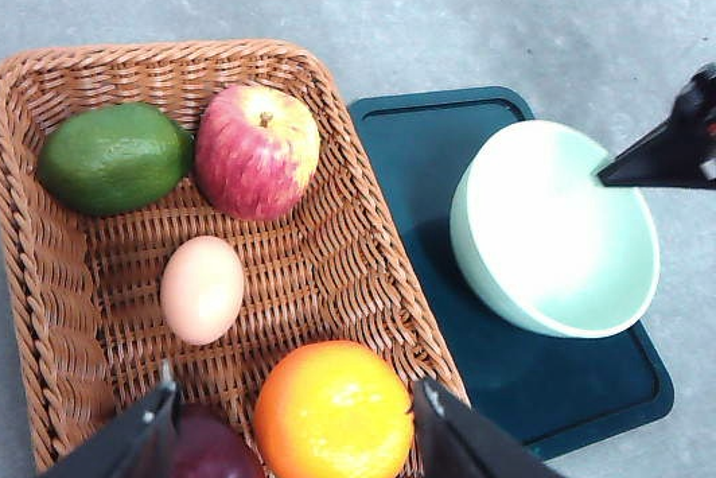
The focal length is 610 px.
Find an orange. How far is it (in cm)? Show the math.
Position in the image: (334, 426)
Opposite edges: (272, 372), (397, 472)
Span in the image = √((397 − 272)² + (472 − 372)²) = 160 px
Physical span ≈ 7.5 cm
Depth = focal length × physical span / span in the image = 610 × 7.5 / 160 = 28.6 cm
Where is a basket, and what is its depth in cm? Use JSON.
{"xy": [329, 268], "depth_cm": 37.2}
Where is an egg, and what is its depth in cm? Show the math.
Position in the image: (202, 275)
Opposite edges: (201, 236), (201, 344)
Span in the image = 344 − 236 = 108 px
Physical span ≈ 5.9 cm
Depth = focal length × physical span / span in the image = 610 × 5.9 / 108 = 33.3 cm
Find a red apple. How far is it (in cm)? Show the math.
Position in the image: (256, 143)
Opposite edges: (238, 217), (273, 89)
Span in the image = √((273 − 238)² + (217 − 89)²) = 133 px
Physical span ≈ 7.6 cm
Depth = focal length × physical span / span in the image = 610 × 7.6 / 133 = 34.9 cm
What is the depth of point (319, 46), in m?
0.48
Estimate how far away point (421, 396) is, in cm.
11.8
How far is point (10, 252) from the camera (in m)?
0.28
